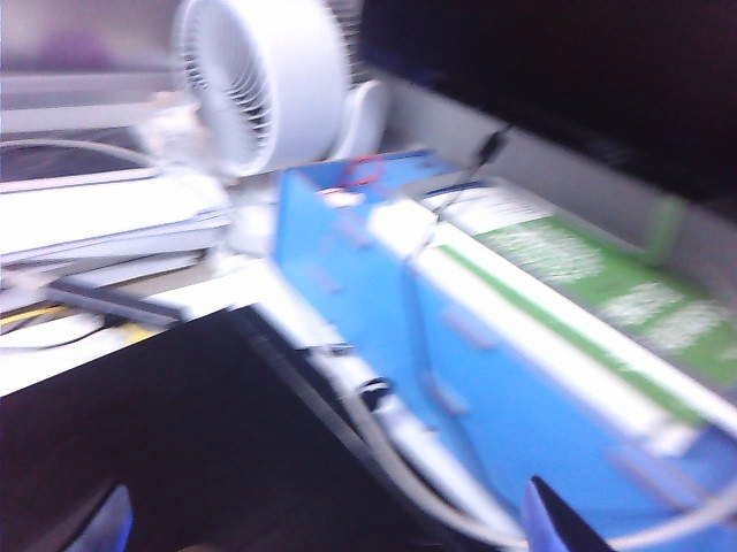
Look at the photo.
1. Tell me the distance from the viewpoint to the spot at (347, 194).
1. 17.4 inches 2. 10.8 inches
1
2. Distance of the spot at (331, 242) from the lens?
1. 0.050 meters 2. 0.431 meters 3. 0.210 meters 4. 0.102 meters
2
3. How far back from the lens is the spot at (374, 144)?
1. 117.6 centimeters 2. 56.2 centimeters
2
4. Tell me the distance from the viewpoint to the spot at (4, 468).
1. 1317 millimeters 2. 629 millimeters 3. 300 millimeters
3
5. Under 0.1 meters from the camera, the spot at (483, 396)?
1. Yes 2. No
2
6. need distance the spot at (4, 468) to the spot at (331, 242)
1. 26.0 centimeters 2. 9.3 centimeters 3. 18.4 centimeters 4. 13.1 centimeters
1
